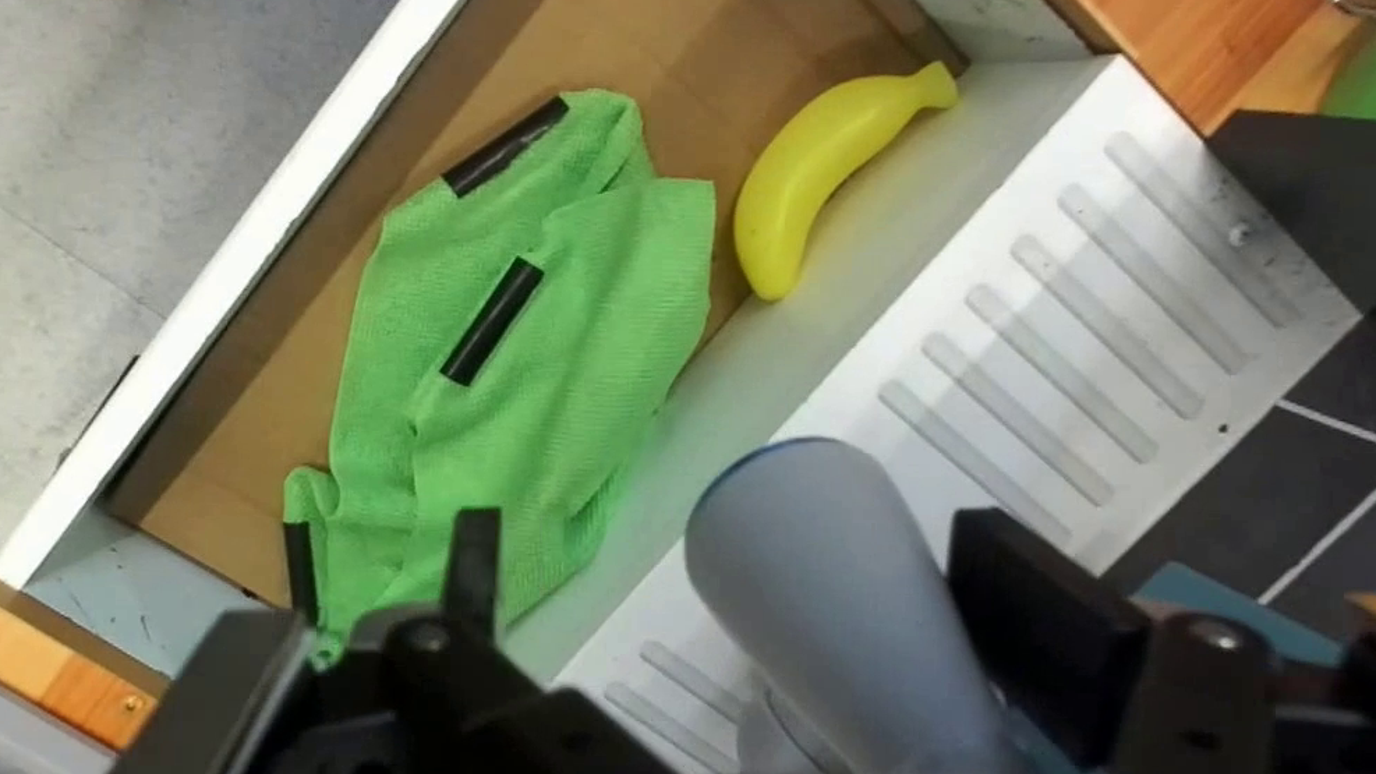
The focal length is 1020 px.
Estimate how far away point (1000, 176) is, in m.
0.296
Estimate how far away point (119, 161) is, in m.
0.825
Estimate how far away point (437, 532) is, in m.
0.372
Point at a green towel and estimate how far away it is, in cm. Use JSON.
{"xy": [536, 374], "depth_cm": 35.4}
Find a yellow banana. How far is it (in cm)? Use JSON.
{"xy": [821, 175], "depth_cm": 35.9}
